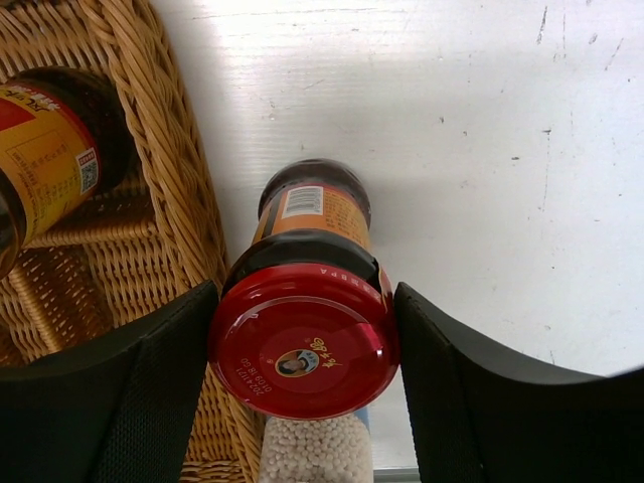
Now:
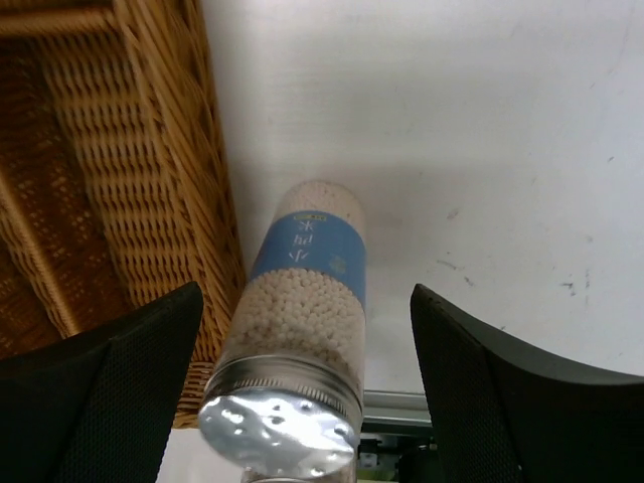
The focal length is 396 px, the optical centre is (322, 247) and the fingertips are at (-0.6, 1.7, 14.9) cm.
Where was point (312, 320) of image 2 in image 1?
[330, 456]
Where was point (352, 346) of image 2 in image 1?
[364, 472]
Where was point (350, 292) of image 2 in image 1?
[356, 418]
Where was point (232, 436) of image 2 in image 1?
out of view
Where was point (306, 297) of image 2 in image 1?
[322, 433]
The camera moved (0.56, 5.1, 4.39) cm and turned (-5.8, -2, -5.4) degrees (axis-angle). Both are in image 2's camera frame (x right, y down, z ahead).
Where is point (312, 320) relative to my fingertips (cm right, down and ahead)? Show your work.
Same point in image 1: (330, 456)
Lens distortion: small
Corrected for the turn = (330, 456) rotated by (5.8, 2, 5.4) degrees = (326, 408)
Shift in y = 408 - 320 = 88 px
Pixels from centre = 408 - 247 = 161 px
Depth = (focal length * move down - pixels from centre * move ahead) / shift = (396 * 5.1 - 161 * 4.39) / 88 = (2019.6 - 706.79) / 88 = 1312.81 / 88 = 14.9 cm
Right of the camera = (x - centre x) * depth / focal length = (312 - 322) * 14.9 / 396 = -0.4 cm
Down from the camera = (y - centre y) * depth / focal length = (320 - 247) * 14.9 / 396 = 2.7 cm
Offset = (right, down, depth) - fingertips = (-0.4, 2.7, 14.9) - (-0.6, 1.7, 14.9) = (0.2, 1.0, 0.0) cm
If I closed now, would that point be between the fingertips? yes
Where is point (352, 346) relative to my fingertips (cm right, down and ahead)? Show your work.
Same point in image 1: (364, 472)
Lens distortion: small
Corrected for the turn = (364, 472) rotated by (5.8, 2, 5.4) degrees = (357, 426)
Shift in y = 426 - 346 = 80 px
Pixels from centre = 426 - 247 = 179 px
Depth = (focal length * move down - pixels from centre * move ahead) / shift = (396 * 5.1 - 179 * 4.39) / 80 = (2019.6 - 785.81) / 80 = 1233.79 / 80 = 15.4 cm
Right of the camera = (x - centre x) * depth / focal length = (352 - 322) * 15.4 / 396 = 1.2 cm
Down from the camera = (y - centre y) * depth / focal length = (346 - 247) * 15.4 / 396 = 3.9 cm
Offset = (right, down, depth) - fingertips = (1.2, 3.9, 15.4) - (-0.6, 1.7, 14.9) = (1.8, 2.2, 0.5) cm
If I closed now, would that point be between the fingertips? maybe
